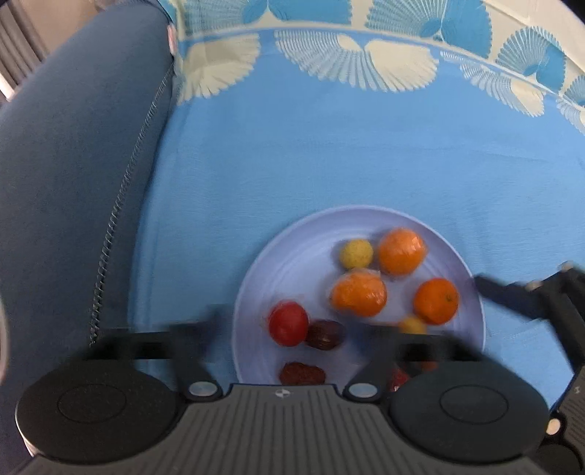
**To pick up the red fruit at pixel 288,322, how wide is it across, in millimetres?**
The true width of the red fruit at pixel 288,322 is 27 mm.

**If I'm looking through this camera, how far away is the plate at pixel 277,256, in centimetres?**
The estimated depth of the plate at pixel 277,256 from the camera is 20.5 cm.

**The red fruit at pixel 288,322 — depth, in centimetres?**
The red fruit at pixel 288,322 lies at roughly 17.0 cm from the camera.

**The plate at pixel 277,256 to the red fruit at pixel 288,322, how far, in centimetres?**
The segment joining the plate at pixel 277,256 and the red fruit at pixel 288,322 has a length of 5.5 cm.

